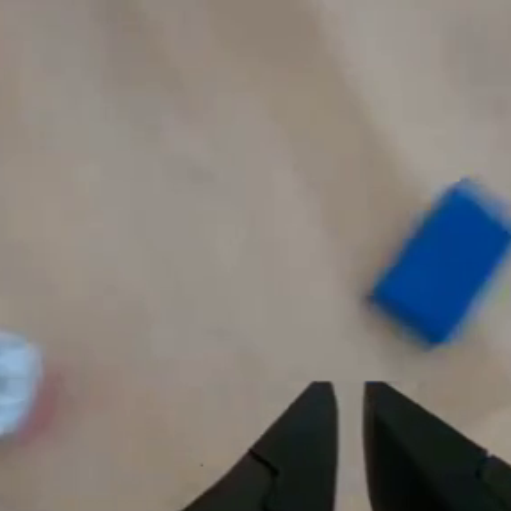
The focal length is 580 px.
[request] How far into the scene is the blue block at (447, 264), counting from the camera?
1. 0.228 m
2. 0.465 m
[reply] 1
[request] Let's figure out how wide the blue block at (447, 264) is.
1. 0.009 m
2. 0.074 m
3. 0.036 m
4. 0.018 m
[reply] 3
